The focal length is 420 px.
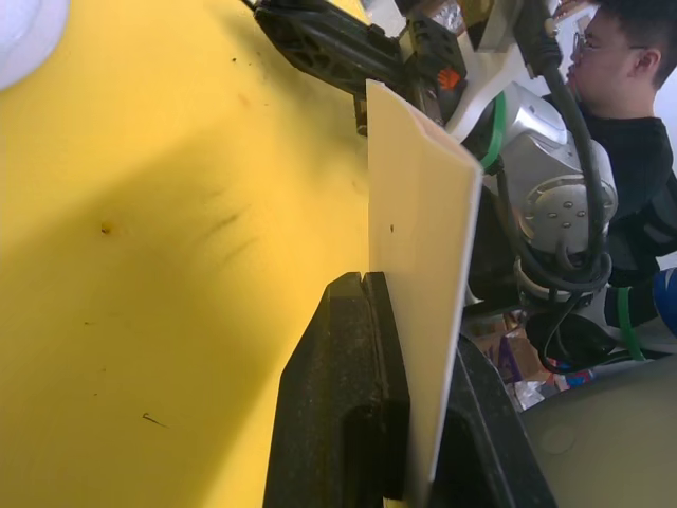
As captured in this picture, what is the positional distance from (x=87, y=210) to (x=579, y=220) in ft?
0.850

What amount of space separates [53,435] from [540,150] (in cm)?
24.5

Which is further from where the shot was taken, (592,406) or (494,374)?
(592,406)

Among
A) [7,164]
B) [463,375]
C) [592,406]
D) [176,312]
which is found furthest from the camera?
[592,406]

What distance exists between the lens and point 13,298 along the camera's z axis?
3.49 inches

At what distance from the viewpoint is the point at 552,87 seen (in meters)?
0.150

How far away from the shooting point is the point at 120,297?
0.108 metres

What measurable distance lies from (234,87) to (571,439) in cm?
23.9

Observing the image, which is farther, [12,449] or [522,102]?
[522,102]

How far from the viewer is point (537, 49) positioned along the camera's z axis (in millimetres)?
151

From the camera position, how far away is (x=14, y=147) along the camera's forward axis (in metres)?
0.100

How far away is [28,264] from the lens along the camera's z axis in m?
0.093

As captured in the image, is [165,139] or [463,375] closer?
[463,375]

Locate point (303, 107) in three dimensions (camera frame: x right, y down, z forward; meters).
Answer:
(-0.021, -0.080, 0.223)

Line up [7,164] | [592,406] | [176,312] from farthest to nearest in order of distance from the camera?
[592,406]
[176,312]
[7,164]

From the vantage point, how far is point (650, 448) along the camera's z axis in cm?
19.0

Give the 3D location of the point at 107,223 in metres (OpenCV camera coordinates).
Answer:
(-0.064, -0.009, 0.113)

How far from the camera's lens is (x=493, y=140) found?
0.717ft

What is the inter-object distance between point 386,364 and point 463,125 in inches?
6.95

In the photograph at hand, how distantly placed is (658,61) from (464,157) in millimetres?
1116

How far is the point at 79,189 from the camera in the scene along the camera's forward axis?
0.110 meters

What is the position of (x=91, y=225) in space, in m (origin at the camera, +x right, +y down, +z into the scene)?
(-0.066, -0.008, 0.109)

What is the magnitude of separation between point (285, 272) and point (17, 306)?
91 millimetres
